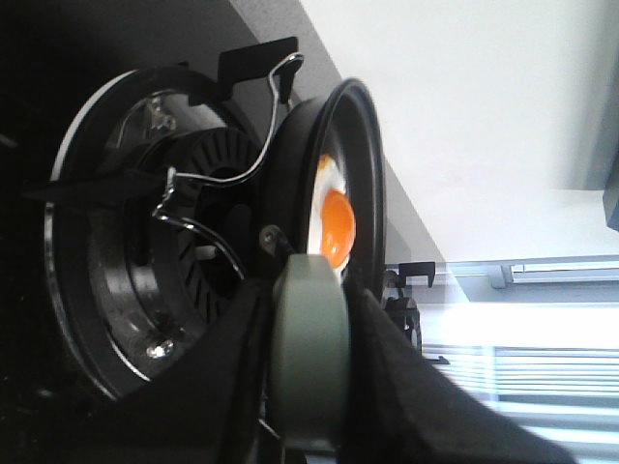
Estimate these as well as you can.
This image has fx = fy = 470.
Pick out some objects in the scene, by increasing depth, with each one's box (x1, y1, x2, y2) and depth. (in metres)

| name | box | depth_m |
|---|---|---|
| fried egg | [307, 155, 356, 279] | 0.280 |
| black frying pan | [259, 79, 385, 298] | 0.335 |

